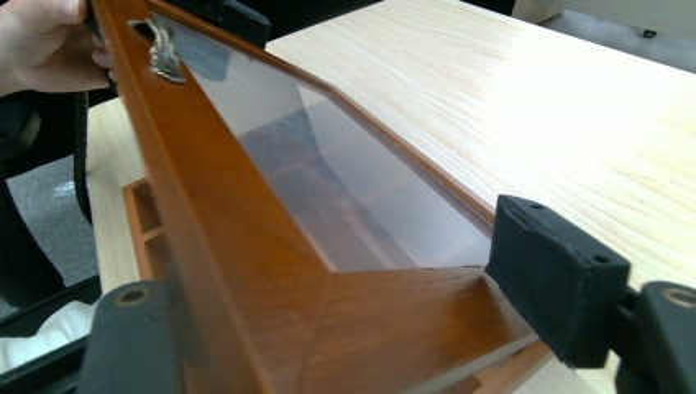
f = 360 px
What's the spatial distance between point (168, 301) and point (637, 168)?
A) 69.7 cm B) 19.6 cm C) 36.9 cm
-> C
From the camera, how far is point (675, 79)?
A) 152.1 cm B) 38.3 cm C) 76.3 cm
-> B
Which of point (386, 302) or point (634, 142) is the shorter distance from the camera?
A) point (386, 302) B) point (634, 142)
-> A
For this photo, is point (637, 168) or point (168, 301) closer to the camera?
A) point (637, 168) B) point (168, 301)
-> B
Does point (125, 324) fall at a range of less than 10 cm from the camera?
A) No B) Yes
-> B
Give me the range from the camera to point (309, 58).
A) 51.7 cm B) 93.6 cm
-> A
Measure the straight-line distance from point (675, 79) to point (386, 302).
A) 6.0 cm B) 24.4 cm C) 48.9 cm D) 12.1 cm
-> C
